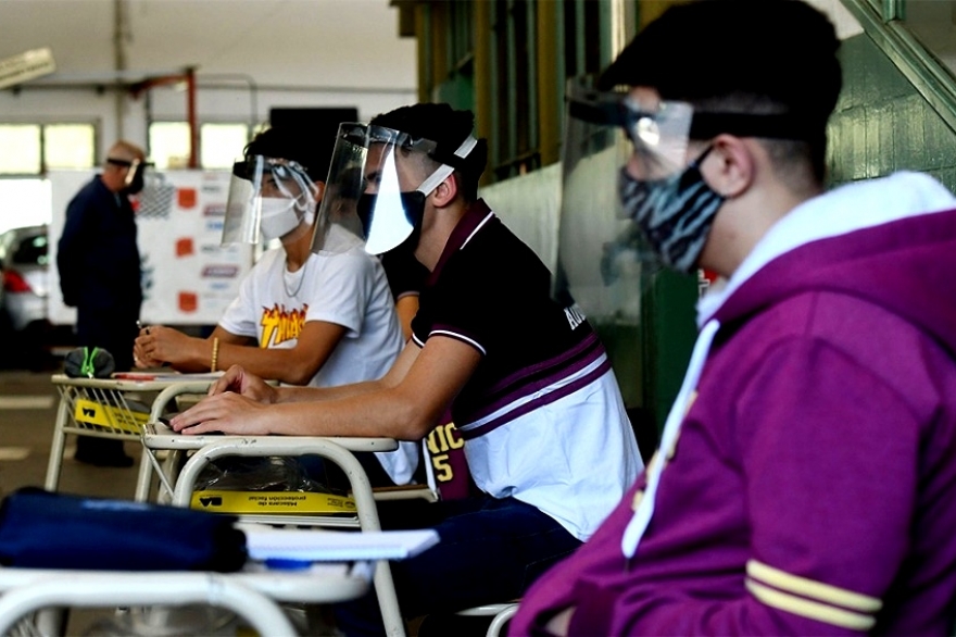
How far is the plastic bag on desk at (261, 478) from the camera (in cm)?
330.7
